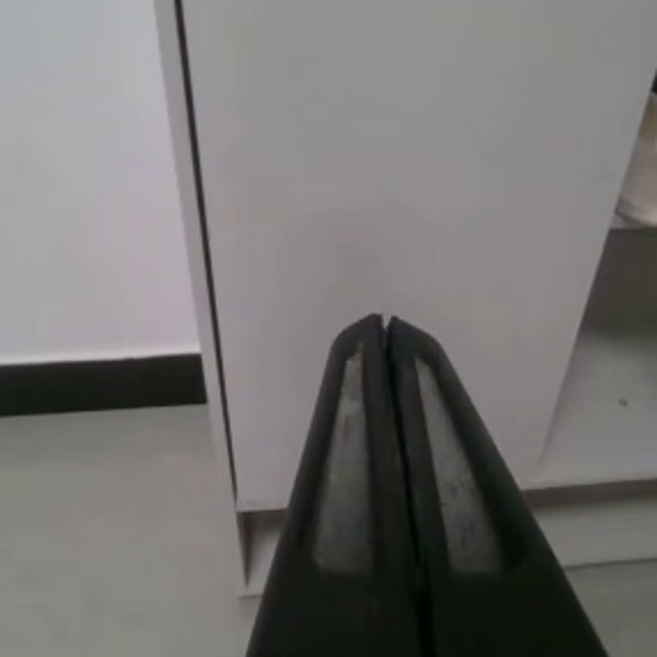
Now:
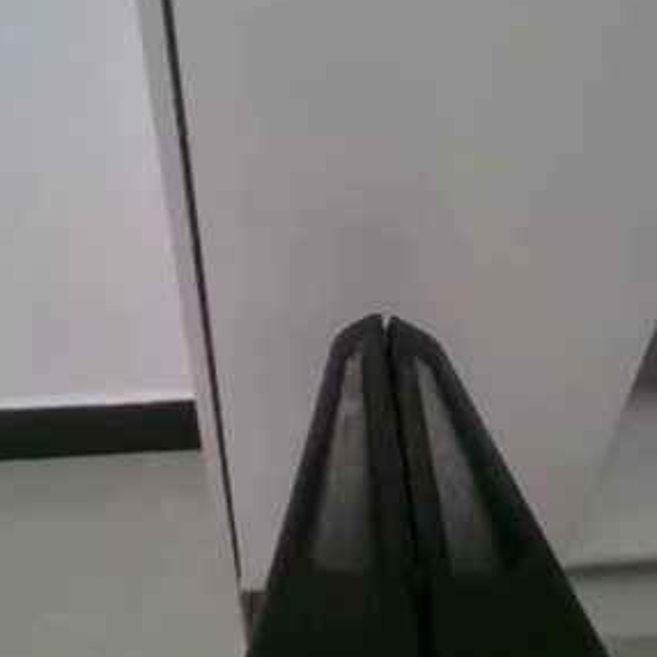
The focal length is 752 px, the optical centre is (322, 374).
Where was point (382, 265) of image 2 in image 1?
[361, 187]
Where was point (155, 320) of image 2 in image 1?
[153, 275]
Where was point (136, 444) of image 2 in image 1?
[136, 397]
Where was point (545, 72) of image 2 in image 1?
[496, 11]
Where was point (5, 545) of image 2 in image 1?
[15, 491]
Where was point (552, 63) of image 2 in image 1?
[501, 3]
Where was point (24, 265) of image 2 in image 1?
[30, 223]
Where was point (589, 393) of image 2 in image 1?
[548, 311]
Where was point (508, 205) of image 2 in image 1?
[469, 131]
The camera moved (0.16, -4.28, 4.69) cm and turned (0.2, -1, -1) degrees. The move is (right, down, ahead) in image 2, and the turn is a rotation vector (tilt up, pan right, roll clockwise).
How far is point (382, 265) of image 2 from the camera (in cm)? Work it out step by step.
Match in image 1: (361, 187)
Lens distortion: small
With the camera's turn undone = (361, 187) rotated by (-0.2, 1, 1) degrees = (377, 190)
Shift in y = 190 - 265 = -75 px
Pixels from centre = 190 - 374 = -184 px
Depth = (focal length * move down - pixels from centre * move ahead) / shift = (752 * (-4.28) - (-184) * 4.69) / (-75) = (-3218.56 - (-862.96)) / (-75) = -2355.6 / (-75) = 31.4 cm
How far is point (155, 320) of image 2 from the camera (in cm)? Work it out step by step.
Match in image 1: (153, 275)
Lens distortion: small
With the camera's turn undone = (153, 275) rotated by (-0.2, 1, 1) degrees = (169, 275)
Shift in y = 275 - 320 = -45 px
Pixels from centre = 275 - 374 = -99 px
Depth = (focal length * move down - pixels from centre * move ahead) / shift = (752 * (-4.28) - (-99) * 4.69) / (-45) = (-3218.56 - (-464.31)) / (-45) = -2754.25 / (-45) = 61.2 cm
